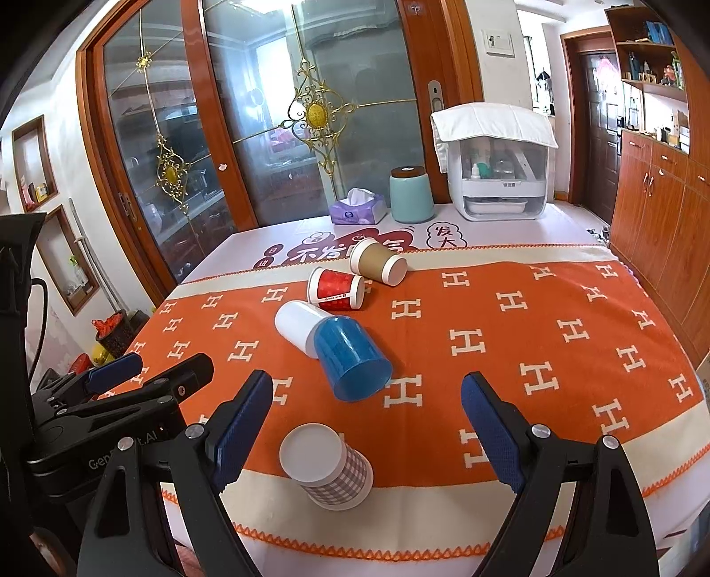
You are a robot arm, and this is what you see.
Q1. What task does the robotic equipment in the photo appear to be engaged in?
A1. It appears to be handling or sorting the cups on the table.

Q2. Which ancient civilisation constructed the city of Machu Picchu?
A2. The Inca civilisation

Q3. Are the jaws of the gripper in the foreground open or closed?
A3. The jaws of the gripper are open.

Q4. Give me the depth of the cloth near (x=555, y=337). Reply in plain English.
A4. Maybe 325mm.

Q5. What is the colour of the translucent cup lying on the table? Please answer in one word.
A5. Blue

